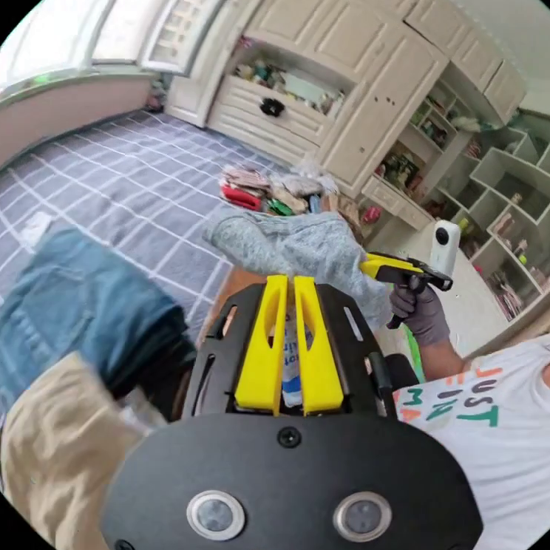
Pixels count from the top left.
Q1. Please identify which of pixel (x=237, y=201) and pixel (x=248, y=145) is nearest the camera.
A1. pixel (x=237, y=201)

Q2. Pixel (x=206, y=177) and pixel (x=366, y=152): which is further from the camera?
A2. pixel (x=366, y=152)

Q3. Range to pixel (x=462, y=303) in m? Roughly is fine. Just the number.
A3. 2.0

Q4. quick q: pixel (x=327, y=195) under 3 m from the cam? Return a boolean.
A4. True

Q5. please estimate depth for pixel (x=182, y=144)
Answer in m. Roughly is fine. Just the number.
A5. 2.1

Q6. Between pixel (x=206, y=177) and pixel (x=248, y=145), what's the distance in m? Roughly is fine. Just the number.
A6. 1.3

